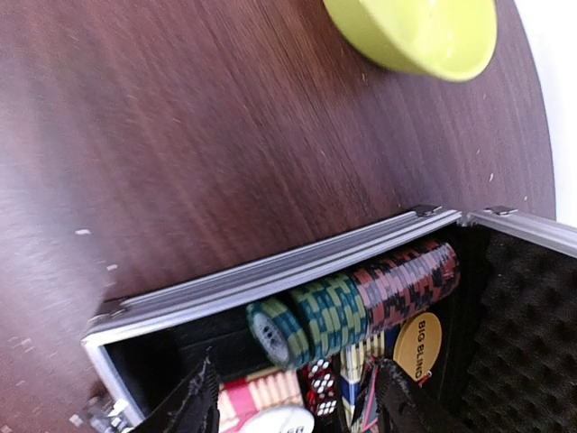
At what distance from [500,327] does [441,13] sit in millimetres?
207

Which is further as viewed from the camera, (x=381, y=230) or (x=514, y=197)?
(x=514, y=197)

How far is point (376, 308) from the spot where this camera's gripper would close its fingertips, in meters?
0.058

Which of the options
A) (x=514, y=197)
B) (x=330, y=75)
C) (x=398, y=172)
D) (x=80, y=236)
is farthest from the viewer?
(x=514, y=197)

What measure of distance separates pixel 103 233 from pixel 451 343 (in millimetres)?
220

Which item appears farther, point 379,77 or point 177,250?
point 379,77

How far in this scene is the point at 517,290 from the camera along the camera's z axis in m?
0.146

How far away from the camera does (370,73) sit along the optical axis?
16.1 centimetres

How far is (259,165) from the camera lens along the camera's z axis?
146 mm

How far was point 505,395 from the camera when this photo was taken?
154mm

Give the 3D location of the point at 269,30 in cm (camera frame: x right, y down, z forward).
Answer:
(-1.2, -9.2, 13.4)

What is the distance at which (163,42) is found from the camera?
4.59 inches

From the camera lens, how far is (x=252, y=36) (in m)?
0.132

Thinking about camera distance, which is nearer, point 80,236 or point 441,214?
point 80,236

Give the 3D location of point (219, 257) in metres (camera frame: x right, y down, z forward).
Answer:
(-0.036, 0.021, 0.147)

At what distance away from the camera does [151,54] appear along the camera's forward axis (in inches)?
4.55

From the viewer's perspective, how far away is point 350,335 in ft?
0.430

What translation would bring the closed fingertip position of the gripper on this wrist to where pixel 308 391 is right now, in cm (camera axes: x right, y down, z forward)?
(0.8, 5.1, 6.8)

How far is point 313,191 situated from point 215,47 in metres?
0.088

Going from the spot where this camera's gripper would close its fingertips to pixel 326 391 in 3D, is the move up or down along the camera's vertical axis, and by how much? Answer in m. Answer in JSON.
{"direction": "down", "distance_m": 0.054}

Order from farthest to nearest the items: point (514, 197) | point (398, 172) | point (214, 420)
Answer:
point (514, 197) > point (398, 172) > point (214, 420)

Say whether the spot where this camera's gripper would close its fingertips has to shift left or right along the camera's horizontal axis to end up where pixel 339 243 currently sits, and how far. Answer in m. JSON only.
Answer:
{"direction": "right", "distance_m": 0.022}

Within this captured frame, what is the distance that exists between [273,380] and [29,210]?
0.485 feet

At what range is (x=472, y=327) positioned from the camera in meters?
0.180

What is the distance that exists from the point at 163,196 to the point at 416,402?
126 millimetres

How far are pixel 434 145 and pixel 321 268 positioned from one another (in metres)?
0.124

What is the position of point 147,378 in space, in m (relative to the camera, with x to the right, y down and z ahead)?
(-0.066, 0.074, 0.114)
